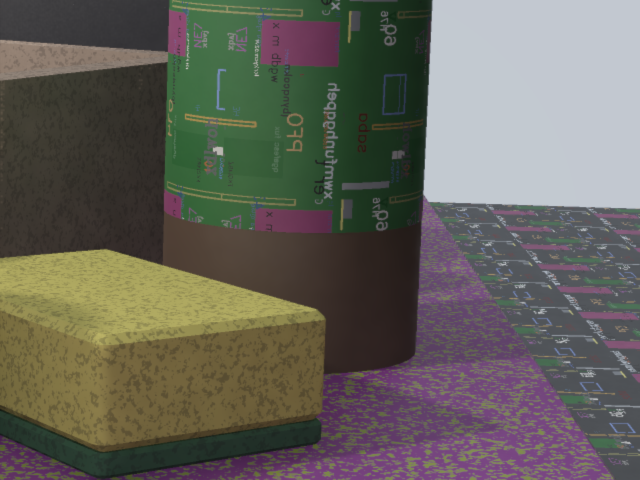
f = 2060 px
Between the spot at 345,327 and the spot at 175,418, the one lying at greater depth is the spot at 345,327.
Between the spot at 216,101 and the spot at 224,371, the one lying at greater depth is the spot at 216,101.
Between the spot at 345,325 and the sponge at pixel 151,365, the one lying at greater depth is the spot at 345,325.
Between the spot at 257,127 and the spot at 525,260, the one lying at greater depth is the spot at 525,260.
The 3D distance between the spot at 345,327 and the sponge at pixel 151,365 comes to twelve centimetres.
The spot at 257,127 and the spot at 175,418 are twelve centimetres apart.
